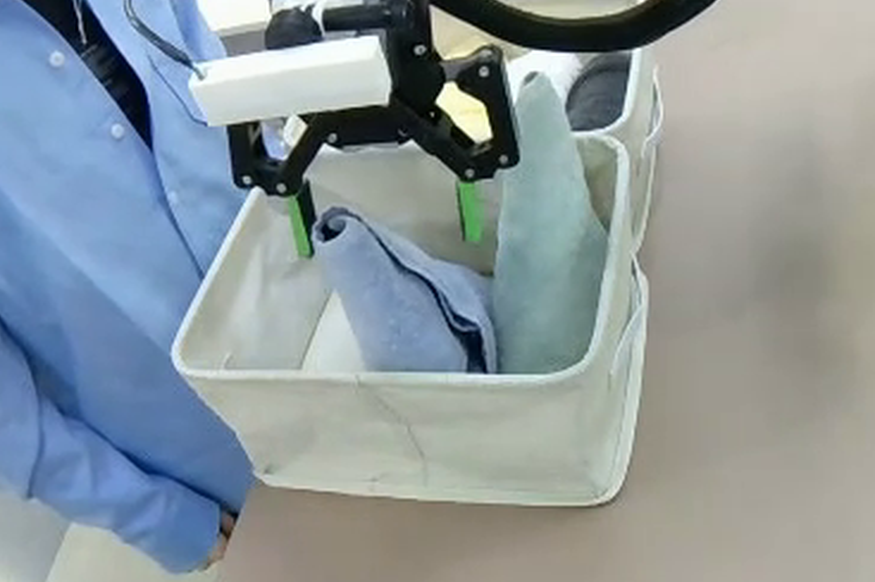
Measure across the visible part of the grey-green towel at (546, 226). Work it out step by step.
Physical size ≈ 6.5 cm
Endpoints: (500, 223), (603, 230)
Size in pixels = √((603 − 500)² + (230 − 223)²) = 103 px
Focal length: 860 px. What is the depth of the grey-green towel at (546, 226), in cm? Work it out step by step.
Distance from the camera = focal length × physical size ÷ size in pixels = 860 × 6.5 ÷ 103 = 54.3 cm
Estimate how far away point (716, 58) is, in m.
0.865
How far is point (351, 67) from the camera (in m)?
0.294
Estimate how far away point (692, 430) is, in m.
0.595
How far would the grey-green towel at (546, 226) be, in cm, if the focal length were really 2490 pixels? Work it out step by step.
Distance from the camera = focal length × physical size ÷ size in pixels = 2490 × 6.5 ÷ 103 = 157.1 cm
